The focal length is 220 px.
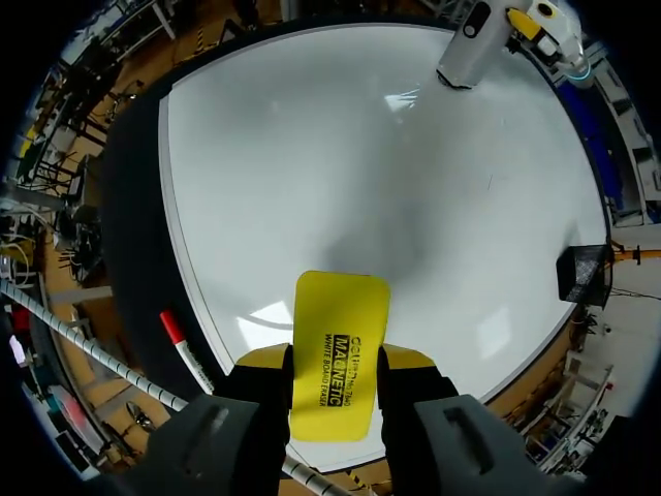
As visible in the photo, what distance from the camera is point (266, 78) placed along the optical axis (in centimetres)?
18.7

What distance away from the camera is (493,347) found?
192mm

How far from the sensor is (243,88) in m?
0.185

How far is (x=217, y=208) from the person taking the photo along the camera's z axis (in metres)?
0.181

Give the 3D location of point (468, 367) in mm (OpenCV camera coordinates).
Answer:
(152, 131, 190)

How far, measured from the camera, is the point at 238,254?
18.1 centimetres

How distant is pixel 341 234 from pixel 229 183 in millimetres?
117

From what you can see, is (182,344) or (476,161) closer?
(182,344)

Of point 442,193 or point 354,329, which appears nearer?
point 354,329

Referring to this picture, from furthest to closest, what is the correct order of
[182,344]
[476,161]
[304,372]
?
[476,161]
[182,344]
[304,372]

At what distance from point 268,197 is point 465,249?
196 mm

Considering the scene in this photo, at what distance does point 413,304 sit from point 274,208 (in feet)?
0.501

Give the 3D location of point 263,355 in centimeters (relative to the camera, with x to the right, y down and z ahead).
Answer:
(-3.3, 4.7, 8.8)

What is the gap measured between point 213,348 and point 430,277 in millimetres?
223

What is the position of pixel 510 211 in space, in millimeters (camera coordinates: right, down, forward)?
(211, -50, 197)

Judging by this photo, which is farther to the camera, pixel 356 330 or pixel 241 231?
pixel 241 231

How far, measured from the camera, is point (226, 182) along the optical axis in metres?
0.182

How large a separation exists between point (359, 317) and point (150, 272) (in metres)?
0.231

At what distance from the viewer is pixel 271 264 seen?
18.2 cm

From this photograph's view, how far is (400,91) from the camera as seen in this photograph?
193mm

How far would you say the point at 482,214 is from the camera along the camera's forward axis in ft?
0.636

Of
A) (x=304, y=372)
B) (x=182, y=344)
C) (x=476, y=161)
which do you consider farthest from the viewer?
(x=476, y=161)

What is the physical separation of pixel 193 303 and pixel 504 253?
0.337 meters
